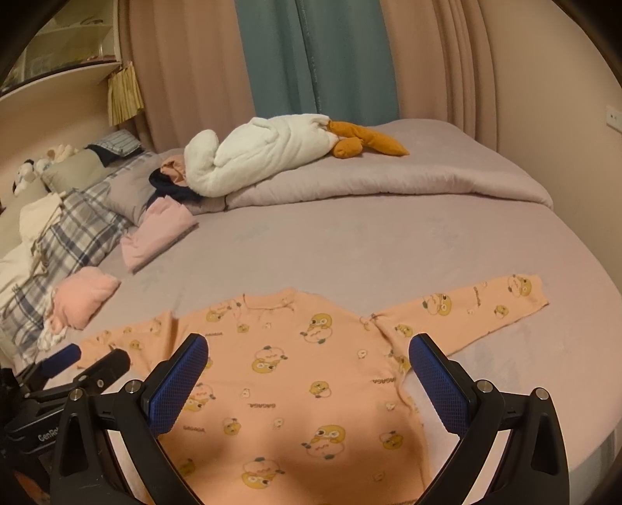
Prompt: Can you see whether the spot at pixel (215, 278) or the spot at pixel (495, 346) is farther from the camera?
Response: The spot at pixel (215, 278).

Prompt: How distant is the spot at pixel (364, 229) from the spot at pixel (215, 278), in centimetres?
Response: 33 centimeters.

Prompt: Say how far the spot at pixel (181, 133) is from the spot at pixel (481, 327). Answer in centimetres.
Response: 172 centimeters.

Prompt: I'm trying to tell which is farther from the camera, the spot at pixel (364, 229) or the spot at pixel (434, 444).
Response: The spot at pixel (364, 229).

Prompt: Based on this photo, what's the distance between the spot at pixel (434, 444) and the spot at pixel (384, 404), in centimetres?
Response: 8 centimeters.

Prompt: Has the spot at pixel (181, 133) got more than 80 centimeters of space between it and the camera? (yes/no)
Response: Yes.

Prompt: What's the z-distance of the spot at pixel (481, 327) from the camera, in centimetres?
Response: 27 centimeters.

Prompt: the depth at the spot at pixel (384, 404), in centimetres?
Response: 23 centimeters.

